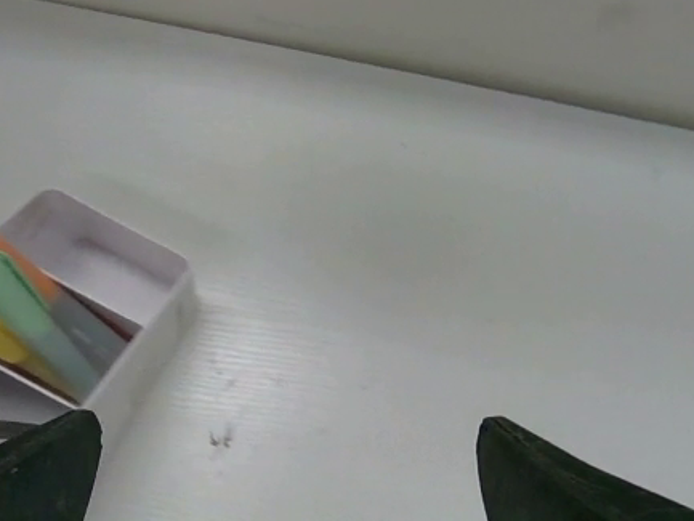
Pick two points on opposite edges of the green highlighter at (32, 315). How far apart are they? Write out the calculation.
Physical size ≈ 1.8 cm
Edges: (15, 333), (43, 305)
Apparent size = √((43 - 15)² + (333 - 305)²) = 40 px
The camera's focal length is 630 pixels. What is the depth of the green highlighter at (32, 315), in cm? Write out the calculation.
Depth = focal length · physical size / apparent size = 630 · 1.8 / 40 = 28.4 cm
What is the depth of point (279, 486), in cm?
38.8
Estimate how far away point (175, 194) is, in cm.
42.1
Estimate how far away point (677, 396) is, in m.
0.425
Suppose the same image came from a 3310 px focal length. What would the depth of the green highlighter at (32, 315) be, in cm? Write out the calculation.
Depth = focal length · physical size / apparent size = 3310 · 1.8 / 40 = 148.9 cm
